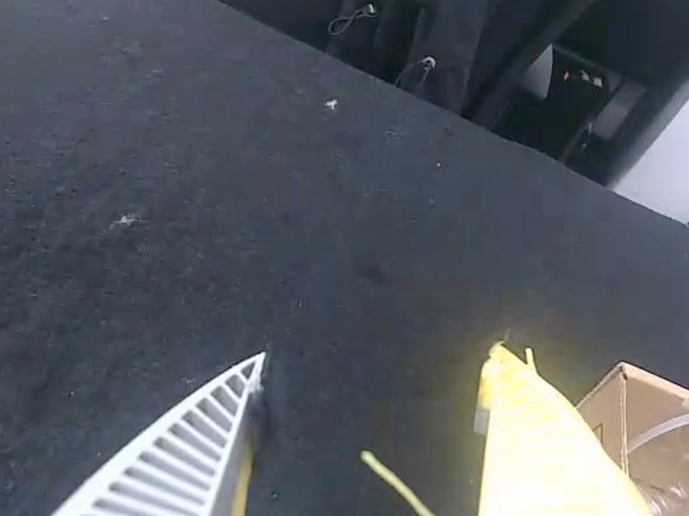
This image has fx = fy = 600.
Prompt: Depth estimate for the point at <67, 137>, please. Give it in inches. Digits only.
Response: 11.6

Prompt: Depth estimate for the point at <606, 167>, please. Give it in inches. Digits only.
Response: 66.6

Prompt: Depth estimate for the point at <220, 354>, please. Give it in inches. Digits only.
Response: 9.4

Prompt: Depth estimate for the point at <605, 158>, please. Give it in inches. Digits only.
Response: 66.1

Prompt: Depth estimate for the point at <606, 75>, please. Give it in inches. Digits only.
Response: 60.7

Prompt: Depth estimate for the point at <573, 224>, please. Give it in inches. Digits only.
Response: 15.2

